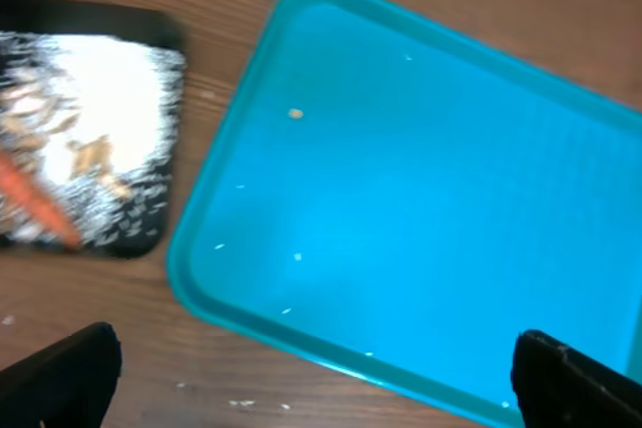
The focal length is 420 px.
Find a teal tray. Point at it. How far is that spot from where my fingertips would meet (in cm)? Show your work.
Where the fingertips would meet: pixel (313, 346), depth ≈ 9.5 cm
Teal tray: pixel (434, 217), depth ≈ 35.3 cm
Ahead = object depth - fingertip depth = 35.3 - 9.5 = 25.8 cm
Right of the fingertips ≈ 10.0 cm
Down from the fingertips ≈ -1.8 cm
Straight-line distance = √(ahead² + right² + down²) = √(25.8² + 10.0² + (-1.8)²) = 27.7 cm
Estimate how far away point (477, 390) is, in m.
0.338
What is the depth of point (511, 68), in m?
0.370
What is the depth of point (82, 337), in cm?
8.2
